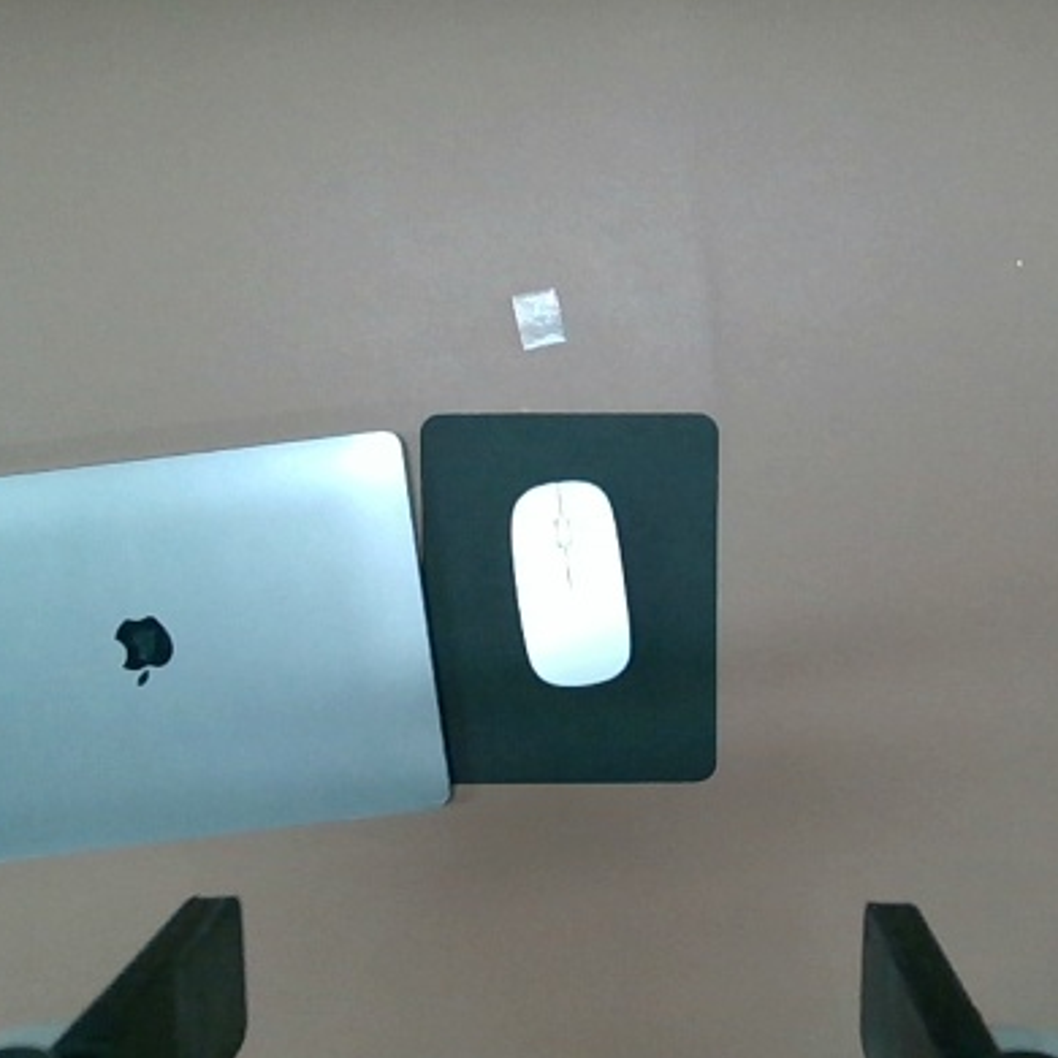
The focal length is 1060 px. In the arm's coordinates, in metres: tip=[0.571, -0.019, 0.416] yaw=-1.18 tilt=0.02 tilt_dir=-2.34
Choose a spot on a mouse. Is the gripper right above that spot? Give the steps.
Mouse: at (573, 584)
Spot straight below the gripper: (596, 565)
Gap right in the image ~ -0.011 m
Gap up in the image ~ -0.009 m
Image right, in the arm's axes = (cos(yaw), sin(yaw)) = (cos(-1.18), sin(-1.18)) = (0.381, -0.925)
Image up, in the arm's axes = (-sin(yaw), cos(yaw)) = (0.925, 0.381)
Move = gap right * image right + gap up * image up = -0.011 * (0.381, -0.925) + (-0.009) * (0.925, 0.381) = (-0.013, 0.007) m
Goal = tip + move = (0.571, -0.019) + (-0.013, 0.007) = (0.558, -0.012) m
Distance to move = sqrt((-0.013)**2 + 0.007**2) = 0.015 m
Lined up (within 0.02 m)? 0.015 < 0.02, so yes
